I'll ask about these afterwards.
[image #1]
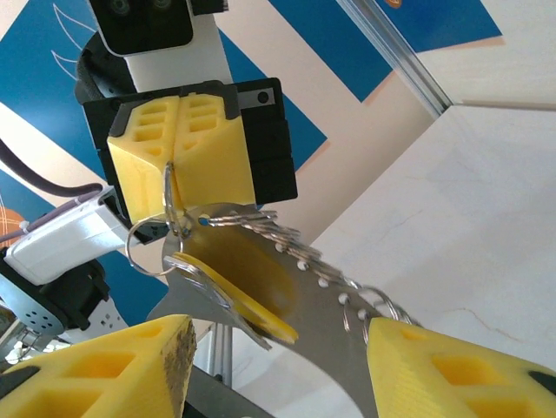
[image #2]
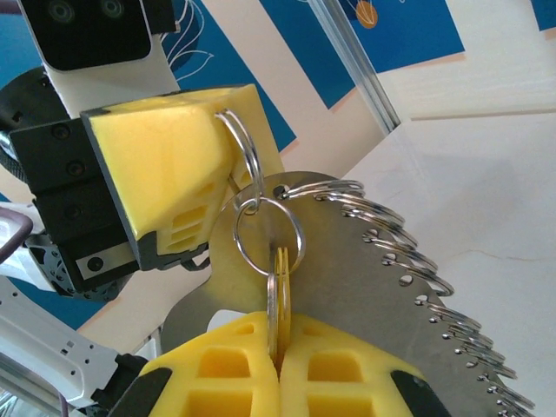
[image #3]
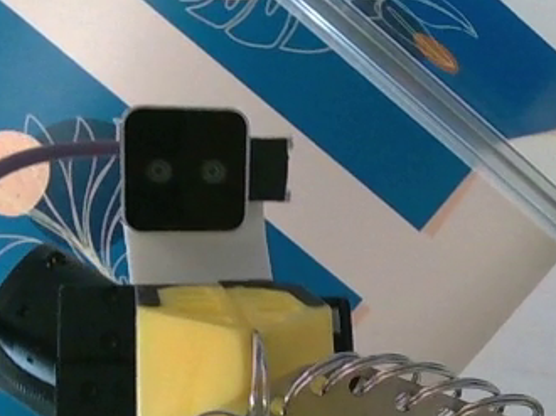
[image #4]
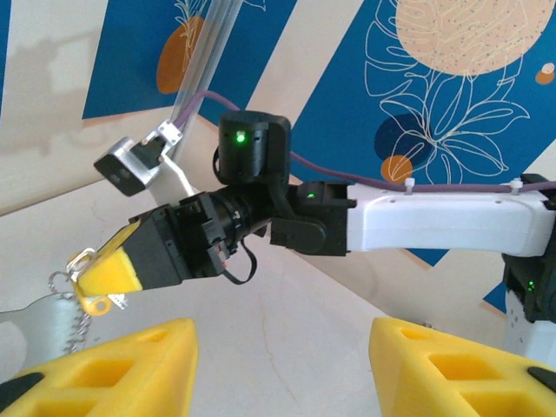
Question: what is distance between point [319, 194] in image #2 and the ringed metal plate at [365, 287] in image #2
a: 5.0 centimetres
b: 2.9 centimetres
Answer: b: 2.9 centimetres

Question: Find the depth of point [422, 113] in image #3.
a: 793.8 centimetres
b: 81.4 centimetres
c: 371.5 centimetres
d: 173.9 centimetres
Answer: b: 81.4 centimetres

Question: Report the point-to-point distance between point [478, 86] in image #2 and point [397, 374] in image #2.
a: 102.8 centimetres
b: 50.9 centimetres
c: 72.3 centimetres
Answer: c: 72.3 centimetres

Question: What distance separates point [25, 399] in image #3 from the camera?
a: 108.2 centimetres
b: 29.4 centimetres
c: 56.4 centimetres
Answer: b: 29.4 centimetres

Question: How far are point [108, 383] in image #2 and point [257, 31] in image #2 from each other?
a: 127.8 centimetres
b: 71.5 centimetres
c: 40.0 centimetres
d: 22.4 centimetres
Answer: b: 71.5 centimetres

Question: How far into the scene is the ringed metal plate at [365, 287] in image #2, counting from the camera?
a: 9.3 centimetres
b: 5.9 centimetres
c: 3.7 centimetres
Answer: a: 9.3 centimetres

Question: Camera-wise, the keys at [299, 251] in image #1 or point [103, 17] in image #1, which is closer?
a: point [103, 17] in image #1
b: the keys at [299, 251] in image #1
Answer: b: the keys at [299, 251] in image #1

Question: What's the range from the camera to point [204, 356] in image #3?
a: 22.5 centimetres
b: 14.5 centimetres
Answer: b: 14.5 centimetres

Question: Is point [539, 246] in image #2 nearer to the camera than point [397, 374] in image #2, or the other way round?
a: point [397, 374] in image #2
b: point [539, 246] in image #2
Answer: a: point [397, 374] in image #2

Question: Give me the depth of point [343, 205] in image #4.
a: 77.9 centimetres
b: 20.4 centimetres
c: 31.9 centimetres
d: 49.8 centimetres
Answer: c: 31.9 centimetres

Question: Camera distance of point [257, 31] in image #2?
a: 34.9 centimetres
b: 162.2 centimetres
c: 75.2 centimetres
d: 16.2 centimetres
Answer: c: 75.2 centimetres

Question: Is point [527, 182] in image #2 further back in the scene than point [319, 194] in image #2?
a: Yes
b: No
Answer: a: Yes

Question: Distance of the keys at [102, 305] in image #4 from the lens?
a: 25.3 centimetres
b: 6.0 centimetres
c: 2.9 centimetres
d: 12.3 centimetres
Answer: a: 25.3 centimetres

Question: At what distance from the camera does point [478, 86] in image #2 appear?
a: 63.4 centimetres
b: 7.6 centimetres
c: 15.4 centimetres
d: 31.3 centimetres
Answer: a: 63.4 centimetres

